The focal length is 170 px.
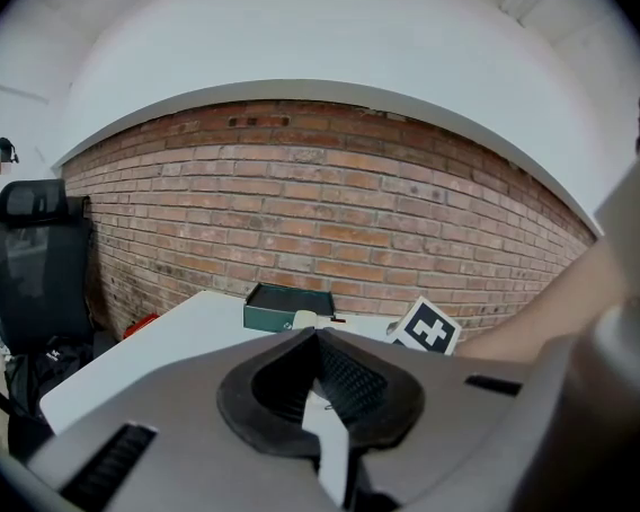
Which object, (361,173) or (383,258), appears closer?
(361,173)

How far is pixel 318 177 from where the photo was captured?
502 millimetres

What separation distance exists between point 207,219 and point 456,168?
926 mm

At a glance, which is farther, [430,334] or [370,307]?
[370,307]

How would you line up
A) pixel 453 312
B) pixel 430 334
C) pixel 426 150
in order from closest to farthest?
pixel 430 334 < pixel 426 150 < pixel 453 312

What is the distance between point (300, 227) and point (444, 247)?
0.52 meters

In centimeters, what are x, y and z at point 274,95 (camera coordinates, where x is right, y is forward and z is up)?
(-13.9, 38.7, 49.4)

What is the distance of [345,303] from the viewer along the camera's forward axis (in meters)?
0.58

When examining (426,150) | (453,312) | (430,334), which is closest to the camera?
(430,334)

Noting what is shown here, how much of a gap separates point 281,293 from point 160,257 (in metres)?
0.58

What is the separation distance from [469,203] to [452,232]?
0.14 metres

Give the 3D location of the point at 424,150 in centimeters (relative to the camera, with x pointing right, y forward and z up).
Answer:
(36.0, 46.9, 35.5)

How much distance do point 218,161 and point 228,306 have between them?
50.7cm

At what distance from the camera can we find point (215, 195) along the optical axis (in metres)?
0.52

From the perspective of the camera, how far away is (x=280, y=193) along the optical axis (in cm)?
51.5

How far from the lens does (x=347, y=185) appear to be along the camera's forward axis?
19.90 inches

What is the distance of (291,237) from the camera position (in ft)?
1.78

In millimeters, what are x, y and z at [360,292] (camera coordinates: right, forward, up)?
(137, 573, -127)

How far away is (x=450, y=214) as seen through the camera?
513mm

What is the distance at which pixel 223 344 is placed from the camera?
1.165 ft

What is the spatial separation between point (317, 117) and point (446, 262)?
68.0 cm

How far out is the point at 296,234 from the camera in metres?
0.54
